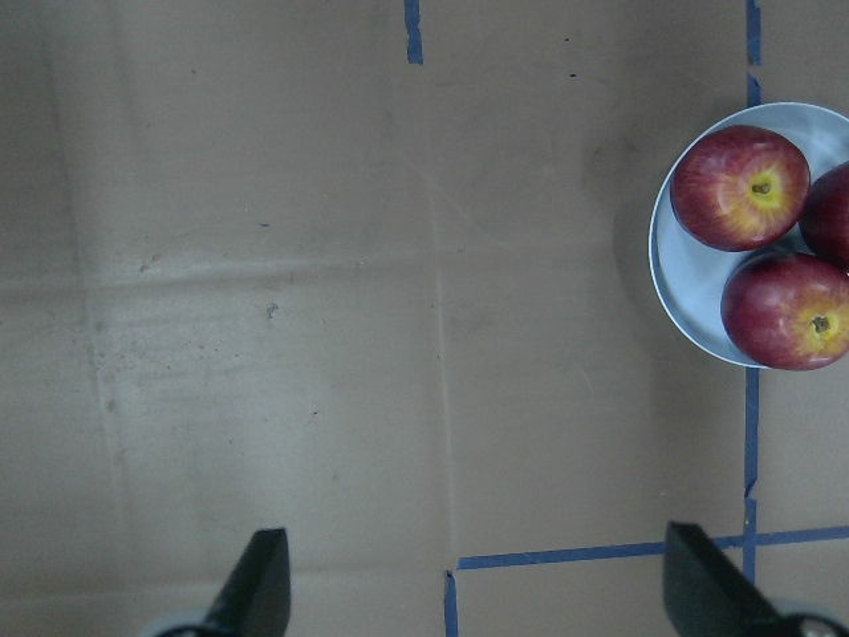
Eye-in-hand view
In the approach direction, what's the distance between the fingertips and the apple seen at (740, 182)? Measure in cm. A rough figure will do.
Looks like 22 cm.

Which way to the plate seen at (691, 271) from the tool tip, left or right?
Right, I think.

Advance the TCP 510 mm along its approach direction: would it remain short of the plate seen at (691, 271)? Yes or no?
No.

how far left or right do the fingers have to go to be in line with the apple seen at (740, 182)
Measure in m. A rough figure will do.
Estimate: 0.18 m right.

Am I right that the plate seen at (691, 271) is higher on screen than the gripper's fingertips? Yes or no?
Yes.

